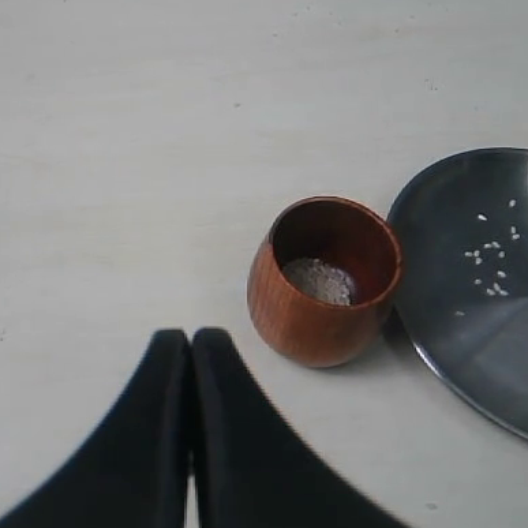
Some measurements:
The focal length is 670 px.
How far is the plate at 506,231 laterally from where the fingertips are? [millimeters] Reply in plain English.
The off-center distance of the plate at 506,231 from the gripper centerline is 211mm to the right.

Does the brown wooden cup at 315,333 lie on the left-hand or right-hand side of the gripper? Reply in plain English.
Horizontally, the brown wooden cup at 315,333 is offset from the gripper to the right.

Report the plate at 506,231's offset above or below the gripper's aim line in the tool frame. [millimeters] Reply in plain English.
The gripper's vertical error to the plate at 506,231, expressed in its own frame, is 102mm down.

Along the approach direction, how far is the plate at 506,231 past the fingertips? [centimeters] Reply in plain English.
The approach depth from the fingertips to the plate at 506,231 is about 30.7cm.

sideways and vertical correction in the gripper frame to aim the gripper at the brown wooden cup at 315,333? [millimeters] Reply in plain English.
To line the gripper up with the brown wooden cup at 315,333 in its own frame, it should move 66mm to the right and 110mm down.

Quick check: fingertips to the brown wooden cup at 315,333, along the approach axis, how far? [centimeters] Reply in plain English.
Measured along the approach axis, the fingertips are short of the brown wooden cup at 315,333 by 19.4cm.

